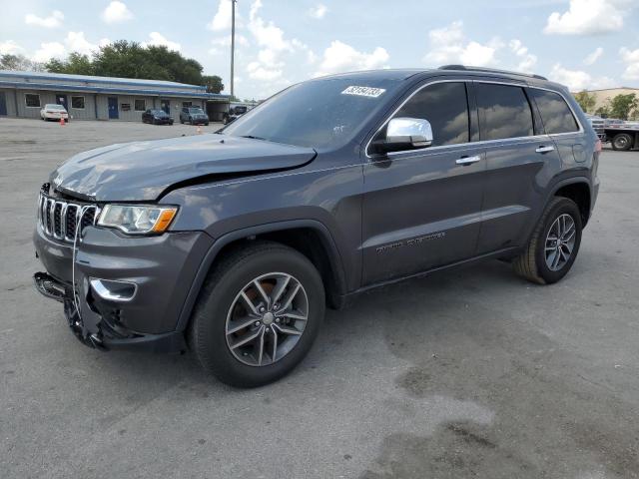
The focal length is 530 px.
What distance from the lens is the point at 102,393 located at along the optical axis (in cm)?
307

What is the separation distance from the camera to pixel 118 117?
5506cm

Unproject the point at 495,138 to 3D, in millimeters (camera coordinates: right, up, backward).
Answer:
(1402, 806, -4250)

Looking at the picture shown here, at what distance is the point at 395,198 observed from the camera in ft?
11.5

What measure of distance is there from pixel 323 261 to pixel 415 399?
994 millimetres

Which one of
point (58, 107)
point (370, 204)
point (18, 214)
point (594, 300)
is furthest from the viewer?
point (58, 107)

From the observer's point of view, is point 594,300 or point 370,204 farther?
point 594,300

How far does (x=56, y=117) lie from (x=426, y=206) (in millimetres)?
44576

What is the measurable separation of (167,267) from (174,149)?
0.97 metres

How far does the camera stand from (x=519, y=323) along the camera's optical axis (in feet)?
13.8

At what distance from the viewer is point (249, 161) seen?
9.78 feet

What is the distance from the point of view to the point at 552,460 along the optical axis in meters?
2.59

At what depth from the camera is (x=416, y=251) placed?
374 cm

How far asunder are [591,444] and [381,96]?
95.1 inches

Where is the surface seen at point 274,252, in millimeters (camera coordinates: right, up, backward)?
(-256, -76, -3016)

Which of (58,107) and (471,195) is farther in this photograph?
(58,107)

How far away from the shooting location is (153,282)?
2668 mm

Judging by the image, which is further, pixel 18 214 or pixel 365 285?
pixel 18 214

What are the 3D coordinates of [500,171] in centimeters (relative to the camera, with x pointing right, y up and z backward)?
(143, 54, -422)

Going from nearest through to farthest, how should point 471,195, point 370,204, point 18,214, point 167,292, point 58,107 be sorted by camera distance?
point 167,292 → point 370,204 → point 471,195 → point 18,214 → point 58,107

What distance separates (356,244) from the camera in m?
3.38

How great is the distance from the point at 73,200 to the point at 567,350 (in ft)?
11.1

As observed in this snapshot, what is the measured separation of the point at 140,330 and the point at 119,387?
0.59 meters
